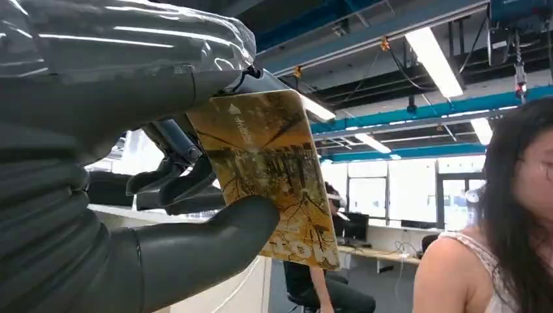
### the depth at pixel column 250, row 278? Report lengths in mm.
about 485 millimetres

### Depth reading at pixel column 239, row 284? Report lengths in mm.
about 468 millimetres

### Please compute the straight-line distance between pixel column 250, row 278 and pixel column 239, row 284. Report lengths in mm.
about 25 millimetres

